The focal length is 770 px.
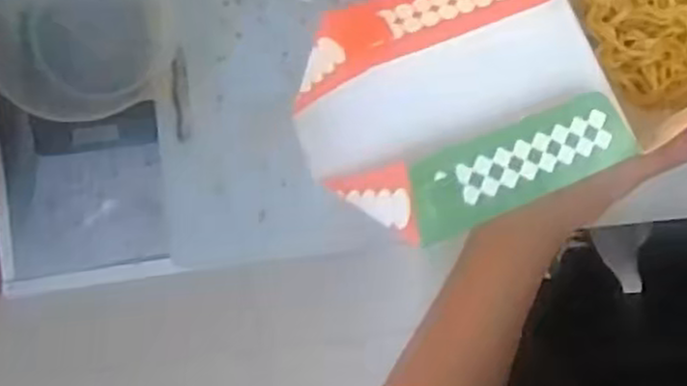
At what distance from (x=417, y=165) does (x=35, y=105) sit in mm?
460

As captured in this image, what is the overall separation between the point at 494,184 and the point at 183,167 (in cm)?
39.7

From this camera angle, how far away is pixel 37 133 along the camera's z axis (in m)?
0.681

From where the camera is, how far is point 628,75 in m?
0.363

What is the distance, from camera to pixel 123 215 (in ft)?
2.221

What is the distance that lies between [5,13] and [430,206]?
0.498 m

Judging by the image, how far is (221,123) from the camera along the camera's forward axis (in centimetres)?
65.5

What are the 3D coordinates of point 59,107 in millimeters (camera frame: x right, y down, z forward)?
(-230, -72, 668)

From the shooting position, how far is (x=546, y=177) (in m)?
0.319

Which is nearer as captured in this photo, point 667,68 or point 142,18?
point 667,68

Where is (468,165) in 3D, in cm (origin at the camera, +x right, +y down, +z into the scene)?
(5.2, -1.1, 31.4)

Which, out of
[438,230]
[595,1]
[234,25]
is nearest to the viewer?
[438,230]

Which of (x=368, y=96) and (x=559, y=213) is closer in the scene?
(x=368, y=96)

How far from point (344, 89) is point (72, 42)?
1.368 ft

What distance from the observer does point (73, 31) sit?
0.661m

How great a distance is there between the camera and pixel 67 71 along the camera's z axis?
666mm

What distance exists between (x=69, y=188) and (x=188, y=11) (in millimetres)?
182

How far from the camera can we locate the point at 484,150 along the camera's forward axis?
0.315m

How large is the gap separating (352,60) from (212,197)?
363 millimetres

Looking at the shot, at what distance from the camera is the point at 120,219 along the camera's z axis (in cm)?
67.6

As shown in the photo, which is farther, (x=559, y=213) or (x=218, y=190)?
(x=218, y=190)

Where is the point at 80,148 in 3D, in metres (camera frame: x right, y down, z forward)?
(-0.214, -0.039, 0.671)

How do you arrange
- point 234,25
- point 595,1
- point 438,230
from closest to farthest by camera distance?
1. point 438,230
2. point 595,1
3. point 234,25
